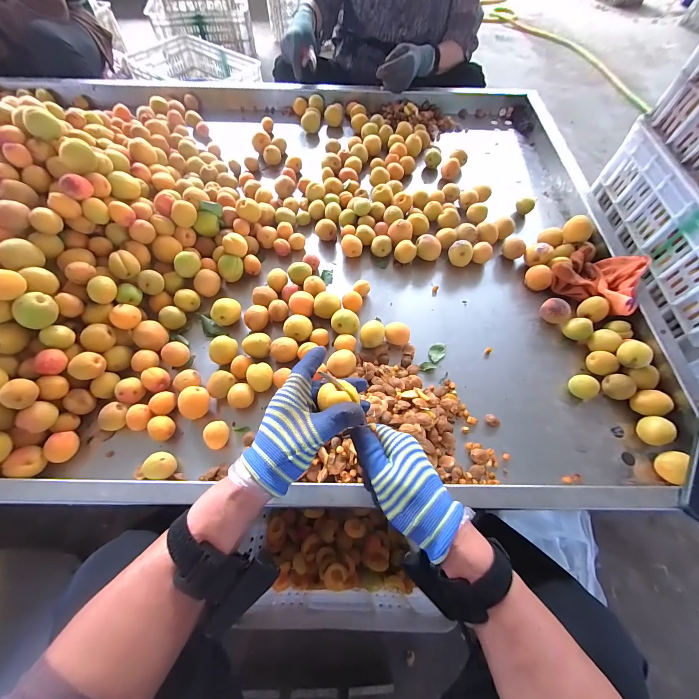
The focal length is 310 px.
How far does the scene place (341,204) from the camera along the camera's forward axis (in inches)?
27.34

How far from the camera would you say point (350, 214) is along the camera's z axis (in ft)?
2.112

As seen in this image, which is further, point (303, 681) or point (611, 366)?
point (303, 681)

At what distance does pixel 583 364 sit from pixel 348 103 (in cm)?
90.2

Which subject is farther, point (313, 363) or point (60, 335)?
point (60, 335)

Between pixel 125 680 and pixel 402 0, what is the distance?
4.479 ft

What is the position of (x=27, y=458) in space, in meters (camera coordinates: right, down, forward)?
(-0.416, 0.141, 0.401)

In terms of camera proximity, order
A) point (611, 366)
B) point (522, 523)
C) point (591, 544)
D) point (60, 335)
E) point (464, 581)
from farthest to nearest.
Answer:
point (522, 523), point (591, 544), point (611, 366), point (60, 335), point (464, 581)

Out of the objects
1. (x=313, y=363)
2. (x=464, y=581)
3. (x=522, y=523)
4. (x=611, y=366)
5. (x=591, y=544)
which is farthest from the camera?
(x=522, y=523)

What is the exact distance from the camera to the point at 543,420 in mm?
484

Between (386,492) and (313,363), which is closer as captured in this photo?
(386,492)

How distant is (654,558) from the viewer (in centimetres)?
67.9

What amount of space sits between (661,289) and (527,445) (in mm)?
422

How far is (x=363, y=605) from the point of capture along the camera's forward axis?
50.0 cm

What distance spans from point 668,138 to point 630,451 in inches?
23.27

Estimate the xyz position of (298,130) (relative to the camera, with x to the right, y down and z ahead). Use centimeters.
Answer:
(-14.1, -60.9, 86.1)

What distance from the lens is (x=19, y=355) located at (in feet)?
1.389

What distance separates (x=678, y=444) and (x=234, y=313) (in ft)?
2.261

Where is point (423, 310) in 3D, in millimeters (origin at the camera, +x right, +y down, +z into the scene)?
(138, -72, 577)

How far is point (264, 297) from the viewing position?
53.2 centimetres

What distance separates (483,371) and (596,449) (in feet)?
0.613

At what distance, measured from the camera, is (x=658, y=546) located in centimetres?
68.9

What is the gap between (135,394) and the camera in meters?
0.452
